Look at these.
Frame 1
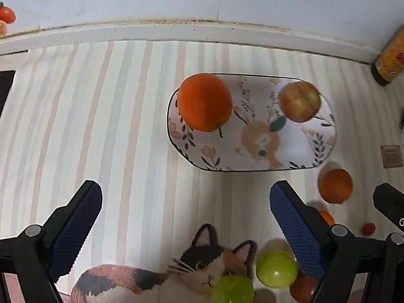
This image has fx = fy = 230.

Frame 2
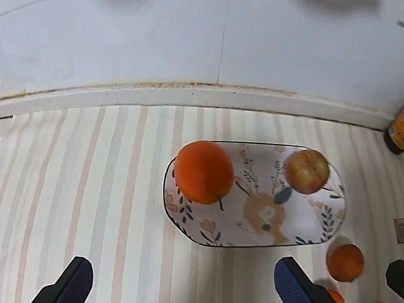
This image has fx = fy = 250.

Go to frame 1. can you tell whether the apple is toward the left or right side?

right

